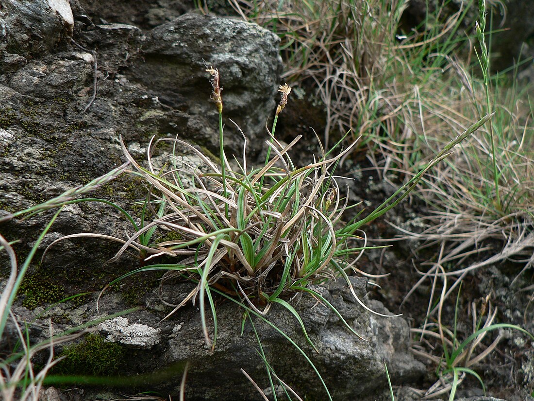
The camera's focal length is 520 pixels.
How far does the moss patch at pixel (x=91, y=357) lie from the point of view of this shot? In cm, please. 20.0
Which has more distance from the camera: the carex rupestris plant at pixel (x=253, y=219) or the brown seed head at pixel (x=215, y=88)? carex rupestris plant
Could you estimate how far the plant stem at pixel (x=223, y=161) is from the camera? In cm, please. 19.4
Distance of pixel (x=507, y=323) from the lens? In cm, please. 28.5
When you look at this photo, can you tell me which of the two, pixel (x=260, y=282) or pixel (x=311, y=112), is positioned farther away from the camera that took it? pixel (x=311, y=112)
